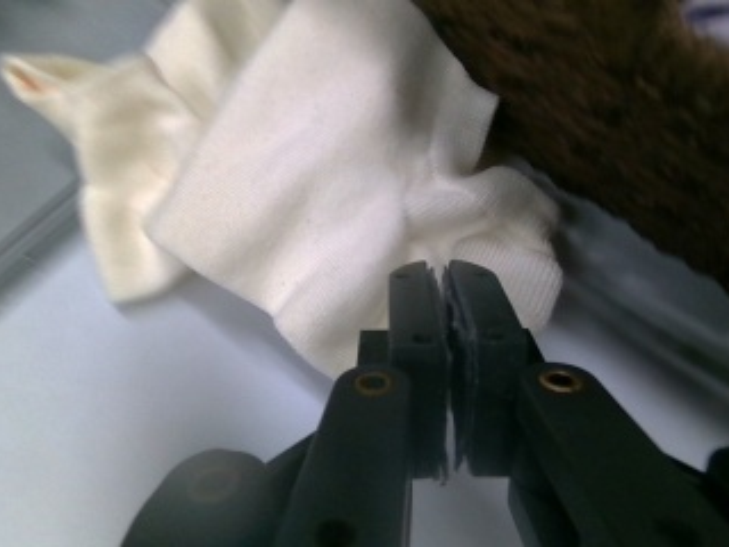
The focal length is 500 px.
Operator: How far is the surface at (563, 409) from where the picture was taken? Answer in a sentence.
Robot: Seen from the camera, the surface at (563, 409) lies at a depth of 6.2 cm.
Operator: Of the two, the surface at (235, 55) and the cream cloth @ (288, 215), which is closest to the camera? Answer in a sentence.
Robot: Between the cream cloth @ (288, 215) and the surface at (235, 55), the nearer to the camera turns out to be the cream cloth @ (288, 215).
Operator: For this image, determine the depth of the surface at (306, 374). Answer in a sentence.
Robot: The distance from the camera to the surface at (306, 374) is 13.4 cm.
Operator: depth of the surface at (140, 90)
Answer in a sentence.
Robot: Relative to the camera, the surface at (140, 90) sits at a depth of 14.4 cm.
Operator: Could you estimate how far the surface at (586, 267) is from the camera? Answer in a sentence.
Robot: The surface at (586, 267) sits 13.1 cm from the camera.
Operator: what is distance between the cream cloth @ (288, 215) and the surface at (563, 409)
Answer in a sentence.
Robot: The actual distance between the cream cloth @ (288, 215) and the surface at (563, 409) is close to 7.4 cm.
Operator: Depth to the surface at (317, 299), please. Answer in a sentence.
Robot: In camera coordinates, the surface at (317, 299) has a depth of 10.7 cm.
